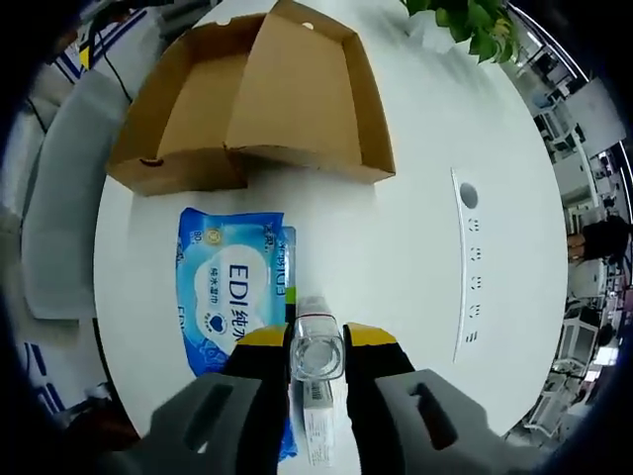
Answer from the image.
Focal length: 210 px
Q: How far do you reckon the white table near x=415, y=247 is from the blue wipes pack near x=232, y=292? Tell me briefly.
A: 20.5 cm
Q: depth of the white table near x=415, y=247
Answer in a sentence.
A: The depth is 23.0 cm.
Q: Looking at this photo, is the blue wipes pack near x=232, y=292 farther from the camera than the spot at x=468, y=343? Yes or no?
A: No
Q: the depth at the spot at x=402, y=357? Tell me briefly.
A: 6.7 cm, roughly.
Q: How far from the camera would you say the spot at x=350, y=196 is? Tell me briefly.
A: Around 23.3 cm.
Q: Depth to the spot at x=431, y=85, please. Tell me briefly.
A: Close to 28.5 cm.
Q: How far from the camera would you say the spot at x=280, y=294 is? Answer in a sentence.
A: It's roughly 17.2 cm from the lens.
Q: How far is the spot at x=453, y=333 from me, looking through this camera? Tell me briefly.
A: Roughly 21.7 cm.
